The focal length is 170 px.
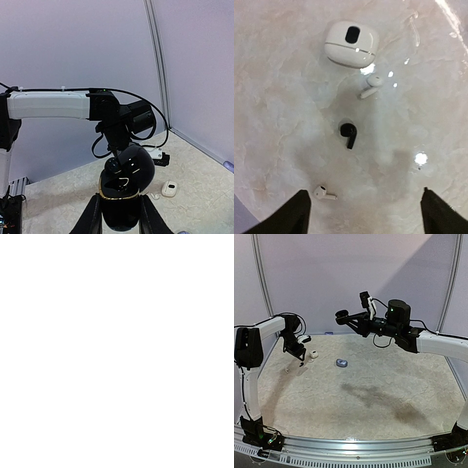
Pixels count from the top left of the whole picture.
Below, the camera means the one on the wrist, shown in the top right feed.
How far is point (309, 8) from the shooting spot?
0.538 feet

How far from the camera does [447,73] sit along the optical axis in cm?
16.8

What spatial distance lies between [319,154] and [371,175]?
70mm

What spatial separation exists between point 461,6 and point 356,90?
0.180m

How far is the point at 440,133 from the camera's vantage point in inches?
7.19

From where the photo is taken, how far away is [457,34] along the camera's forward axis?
0.514 ft

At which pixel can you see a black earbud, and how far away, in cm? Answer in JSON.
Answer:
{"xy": [347, 135], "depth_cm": 18.2}

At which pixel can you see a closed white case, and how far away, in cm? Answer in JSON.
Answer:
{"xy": [352, 43], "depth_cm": 14.7}

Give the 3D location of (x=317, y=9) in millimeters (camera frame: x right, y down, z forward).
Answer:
(-41, -125, 164)

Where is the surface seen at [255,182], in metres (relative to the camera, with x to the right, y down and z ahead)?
(-0.149, 0.100, 0.216)

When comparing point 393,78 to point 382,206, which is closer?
point 393,78

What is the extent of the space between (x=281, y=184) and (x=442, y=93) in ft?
0.806

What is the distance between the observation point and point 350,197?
0.208 meters

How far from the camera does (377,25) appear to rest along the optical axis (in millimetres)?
164

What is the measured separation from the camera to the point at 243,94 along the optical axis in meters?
0.190

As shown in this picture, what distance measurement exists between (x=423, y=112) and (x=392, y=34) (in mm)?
97

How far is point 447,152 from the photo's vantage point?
18.7cm

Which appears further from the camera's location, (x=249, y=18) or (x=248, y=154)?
(x=248, y=154)

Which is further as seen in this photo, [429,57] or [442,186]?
[442,186]

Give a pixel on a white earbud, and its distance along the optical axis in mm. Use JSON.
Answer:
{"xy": [324, 193], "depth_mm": 202}
